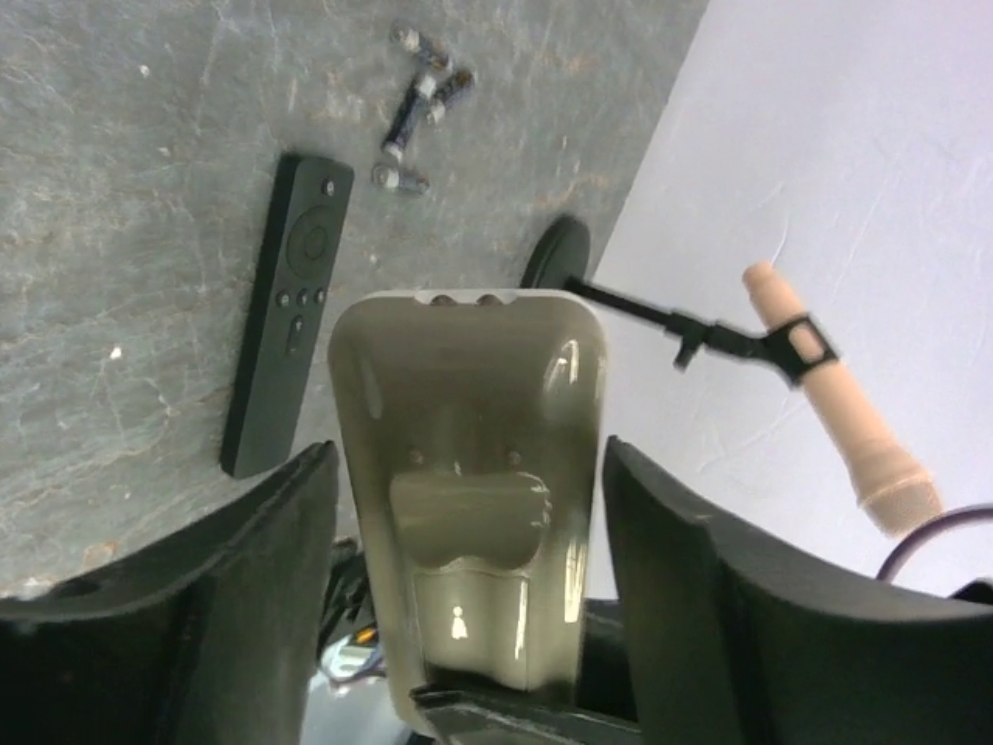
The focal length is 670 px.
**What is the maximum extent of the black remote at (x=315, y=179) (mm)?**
It's 151 millimeters long.

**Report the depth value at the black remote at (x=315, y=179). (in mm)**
It's roughly 277 millimeters from the lens.

